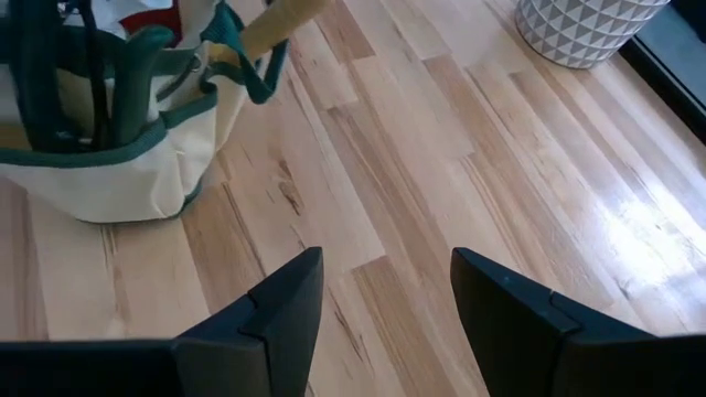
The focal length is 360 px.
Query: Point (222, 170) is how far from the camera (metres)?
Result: Looks like 0.285 m.
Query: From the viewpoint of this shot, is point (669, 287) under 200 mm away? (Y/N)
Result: N
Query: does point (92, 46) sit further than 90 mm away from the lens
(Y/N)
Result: Y
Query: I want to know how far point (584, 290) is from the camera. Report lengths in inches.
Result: I'd say 11.8 in.
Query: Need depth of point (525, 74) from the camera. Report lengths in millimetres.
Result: 405 mm.
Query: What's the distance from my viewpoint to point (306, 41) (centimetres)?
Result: Depth: 36.3 cm.
